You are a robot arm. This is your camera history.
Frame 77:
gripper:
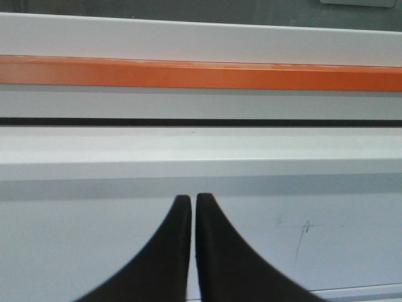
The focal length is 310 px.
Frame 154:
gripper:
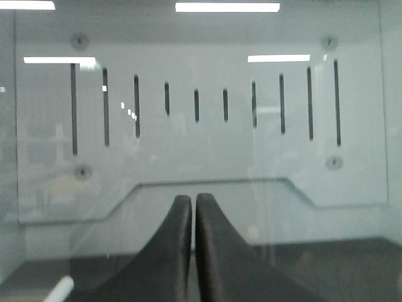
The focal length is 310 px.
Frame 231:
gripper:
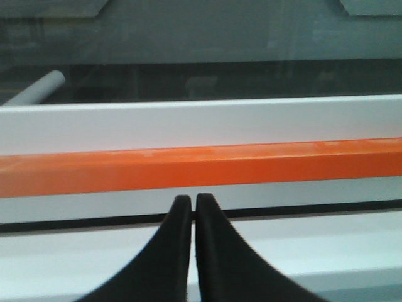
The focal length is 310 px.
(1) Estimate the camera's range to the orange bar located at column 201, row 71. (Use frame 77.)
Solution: About 30.1cm from the camera.
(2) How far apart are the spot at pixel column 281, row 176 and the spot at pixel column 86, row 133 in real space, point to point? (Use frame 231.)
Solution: About 15.2cm, straight-line.
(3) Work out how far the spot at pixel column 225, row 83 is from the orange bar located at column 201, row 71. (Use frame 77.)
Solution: Somewhere around 2.7cm.
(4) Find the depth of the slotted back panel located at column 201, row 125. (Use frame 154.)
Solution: It's 103.2cm away.
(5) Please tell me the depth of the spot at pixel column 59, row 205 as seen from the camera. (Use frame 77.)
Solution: Somewhere near 31.2cm.
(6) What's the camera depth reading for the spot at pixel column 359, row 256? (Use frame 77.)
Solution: The camera is 39.8cm from the spot at pixel column 359, row 256.
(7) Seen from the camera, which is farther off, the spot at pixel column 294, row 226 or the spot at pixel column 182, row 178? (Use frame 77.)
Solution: That's the spot at pixel column 294, row 226.
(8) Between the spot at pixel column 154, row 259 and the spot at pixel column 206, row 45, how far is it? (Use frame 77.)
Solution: They're about 26.3cm apart.
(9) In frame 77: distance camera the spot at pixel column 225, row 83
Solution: Roughly 30.9cm.
